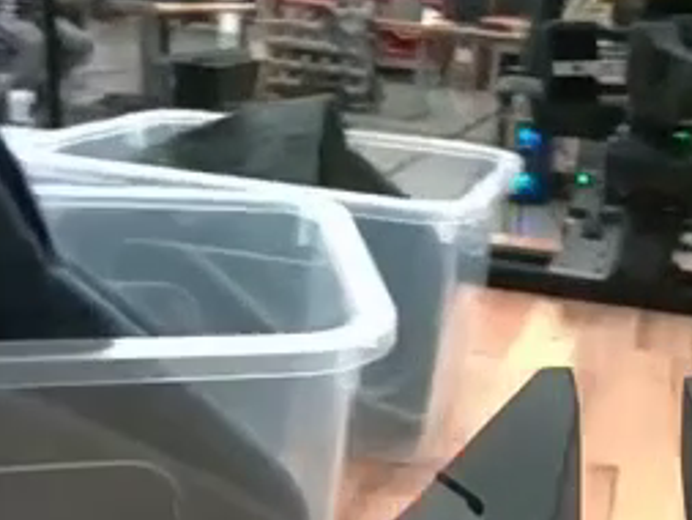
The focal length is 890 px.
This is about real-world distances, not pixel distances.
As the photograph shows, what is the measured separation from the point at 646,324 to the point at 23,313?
0.410 meters

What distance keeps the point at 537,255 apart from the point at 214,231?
29.5 cm

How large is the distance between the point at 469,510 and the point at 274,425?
0.270 meters

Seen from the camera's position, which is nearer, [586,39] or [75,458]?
[75,458]

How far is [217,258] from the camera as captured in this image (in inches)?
17.95

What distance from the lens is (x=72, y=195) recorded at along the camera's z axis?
475 millimetres

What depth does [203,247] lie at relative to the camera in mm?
456

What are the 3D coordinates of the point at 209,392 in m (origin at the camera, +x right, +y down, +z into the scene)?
(-0.044, 0.045, 0.320)

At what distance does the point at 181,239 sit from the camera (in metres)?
0.458

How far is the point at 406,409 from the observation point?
0.472 m

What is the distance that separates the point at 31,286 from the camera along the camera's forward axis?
11.71 inches

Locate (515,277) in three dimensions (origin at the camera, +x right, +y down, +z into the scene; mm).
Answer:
(125, 13, 645)

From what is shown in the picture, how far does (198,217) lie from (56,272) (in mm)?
156

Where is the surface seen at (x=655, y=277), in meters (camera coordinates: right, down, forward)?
(0.224, 0.013, 0.618)

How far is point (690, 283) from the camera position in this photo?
614 millimetres

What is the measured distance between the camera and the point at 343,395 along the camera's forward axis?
0.333 meters

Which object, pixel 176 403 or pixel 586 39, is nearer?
pixel 176 403

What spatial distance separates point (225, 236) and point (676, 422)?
252 millimetres

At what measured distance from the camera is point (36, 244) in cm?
29.6

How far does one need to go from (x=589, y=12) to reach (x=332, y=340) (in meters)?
0.361
